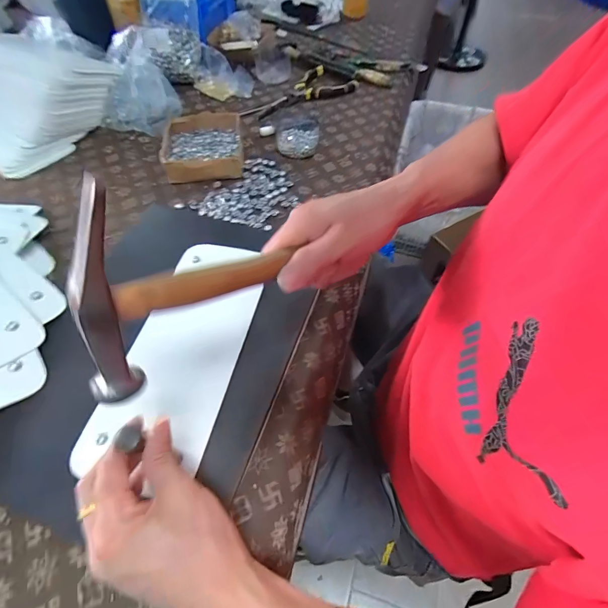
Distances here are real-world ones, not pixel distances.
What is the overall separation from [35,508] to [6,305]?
0.218 meters

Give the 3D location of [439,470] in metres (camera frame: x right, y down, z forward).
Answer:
(0.118, 0.145, 0.310)

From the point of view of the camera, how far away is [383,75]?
0.782m

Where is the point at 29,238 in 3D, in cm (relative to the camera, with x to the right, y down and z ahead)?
(-36.5, -8.7, 47.5)

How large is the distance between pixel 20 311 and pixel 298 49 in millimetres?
828

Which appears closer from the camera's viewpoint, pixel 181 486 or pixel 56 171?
pixel 181 486

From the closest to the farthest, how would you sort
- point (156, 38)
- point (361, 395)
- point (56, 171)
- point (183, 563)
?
1. point (183, 563)
2. point (361, 395)
3. point (56, 171)
4. point (156, 38)

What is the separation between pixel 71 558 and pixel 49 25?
884 millimetres

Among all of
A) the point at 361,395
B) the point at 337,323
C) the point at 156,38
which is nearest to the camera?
the point at 337,323

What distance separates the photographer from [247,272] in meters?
0.264

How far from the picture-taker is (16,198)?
551 mm

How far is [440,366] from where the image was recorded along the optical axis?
0.315 m

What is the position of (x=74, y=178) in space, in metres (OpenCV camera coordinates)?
(-0.371, -0.202, 0.576)

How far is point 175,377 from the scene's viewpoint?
0.379 m

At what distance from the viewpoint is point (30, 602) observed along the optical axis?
0.283 meters

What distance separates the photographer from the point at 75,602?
0.284 meters

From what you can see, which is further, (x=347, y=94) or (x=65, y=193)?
(x=347, y=94)

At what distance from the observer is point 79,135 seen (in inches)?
25.41

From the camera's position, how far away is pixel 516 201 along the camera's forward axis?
0.246 m

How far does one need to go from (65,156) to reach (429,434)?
28.52 inches

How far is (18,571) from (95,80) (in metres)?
0.712

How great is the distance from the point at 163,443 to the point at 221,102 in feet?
2.295

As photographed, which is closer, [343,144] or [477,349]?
[477,349]
